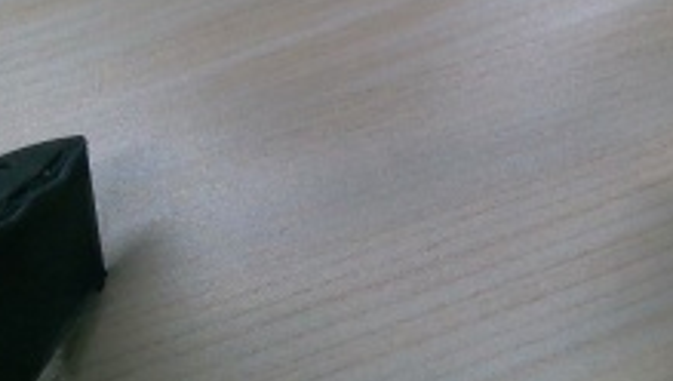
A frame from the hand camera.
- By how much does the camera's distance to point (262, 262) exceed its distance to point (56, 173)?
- 23 mm
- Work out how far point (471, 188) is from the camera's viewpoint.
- 105 mm
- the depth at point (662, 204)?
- 103 mm
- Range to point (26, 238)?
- 73 mm
